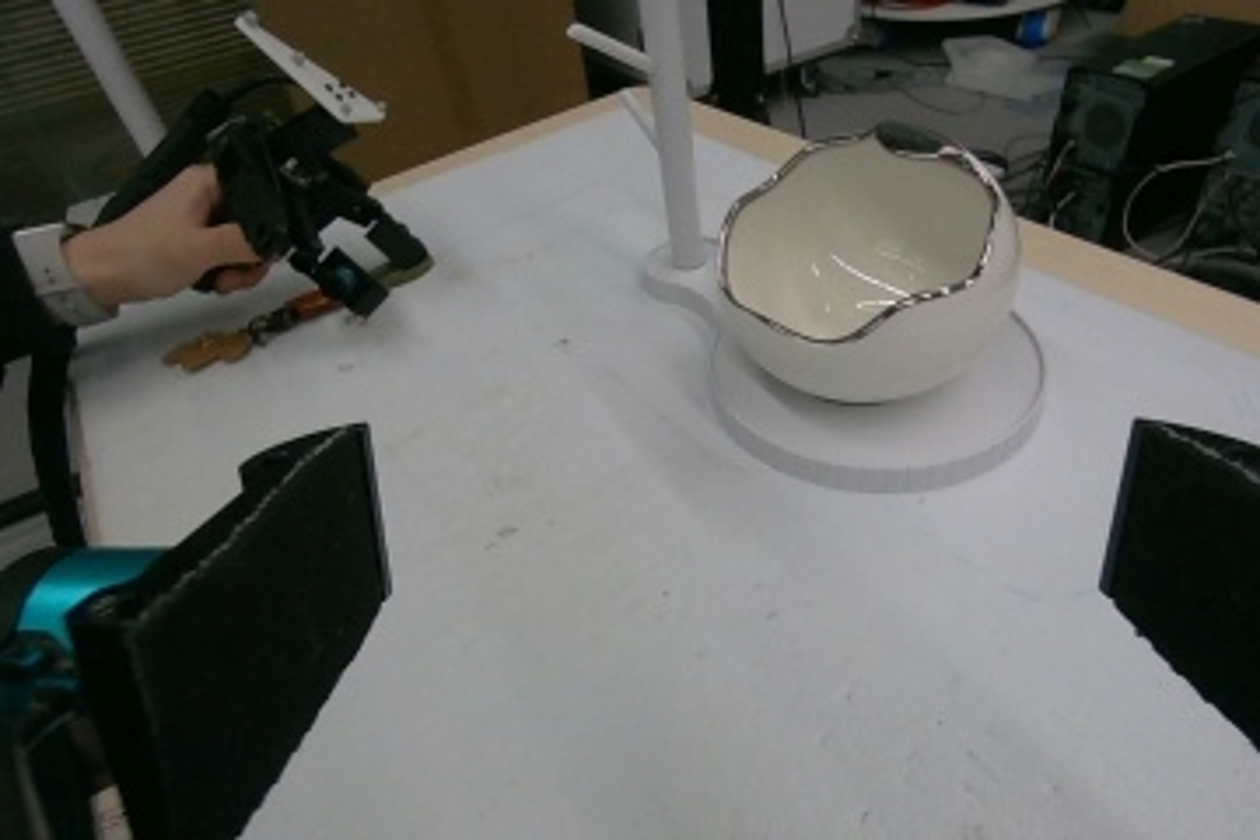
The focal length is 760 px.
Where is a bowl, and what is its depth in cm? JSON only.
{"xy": [869, 246], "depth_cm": 38.2}
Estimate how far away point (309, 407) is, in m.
0.44
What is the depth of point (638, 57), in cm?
38.4
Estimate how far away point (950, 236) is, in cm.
34.9
